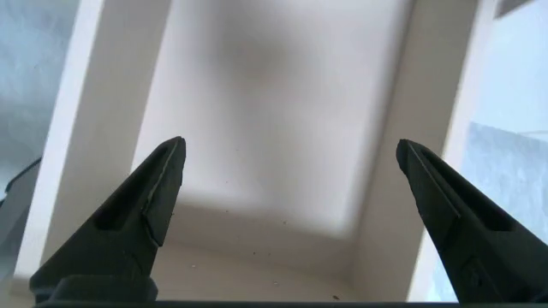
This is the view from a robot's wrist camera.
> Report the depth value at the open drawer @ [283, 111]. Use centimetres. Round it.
39 cm
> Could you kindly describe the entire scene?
A pale, open-topped compartment with raised sides fills most of the view, and apart from a few tiny dark specks it appears empty. Two black gripper fingers reach in from the lower left and lower right. Greyish surfaces are visible beyond the compartment on both sides.
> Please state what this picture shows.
The picture shows a pale, open-topped compartment resembling a drawer or box, viewed from above between two black gripper fingers.
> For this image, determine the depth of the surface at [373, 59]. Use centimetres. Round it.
39 cm
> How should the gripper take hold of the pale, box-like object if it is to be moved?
It should grasp one of the raised side walls firmly and move it slowly and steadily.
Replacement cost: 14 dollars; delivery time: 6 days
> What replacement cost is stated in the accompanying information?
14 dollars
